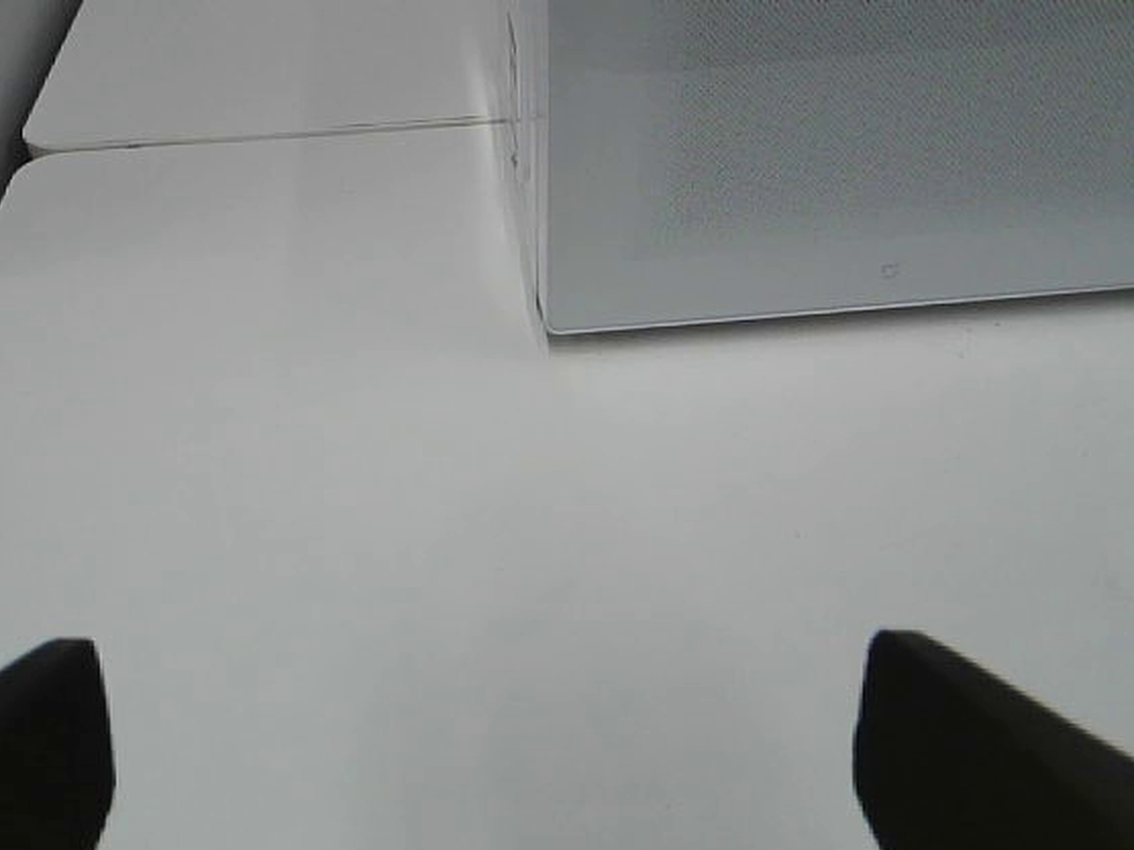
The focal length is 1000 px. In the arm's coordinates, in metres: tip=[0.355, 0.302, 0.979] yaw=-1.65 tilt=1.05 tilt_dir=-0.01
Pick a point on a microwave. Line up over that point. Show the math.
Microwave: at (720, 162)
Going straight down, the gripper lands: below the picture
Gap right in the picture ~ 0.090 m
Gap up in the picture ~ 0.318 m
Picture right, in the arm's axes = (cos(yaw), sin(yaw)) = (cos(-1.65), sin(-1.65)) = (-0.079, -0.997)
Picture up, in the arm's axes = (-sin(yaw), cos(yaw)) = (0.997, -0.079)
Move = gap right * picture right + gap up * picture up = 0.090 * (-0.079, -0.997) + 0.318 * (0.997, -0.079) = (0.310, -0.115) m
Target = tip + move = (0.355, 0.302) + (0.310, -0.115) = (0.665, 0.187) m
Distance to move = sqrt(0.310**2 + (-0.115)**2) = 0.331 m
Lined up to begin with (within 0.02 m)? 0.331 >= 0.02, so no
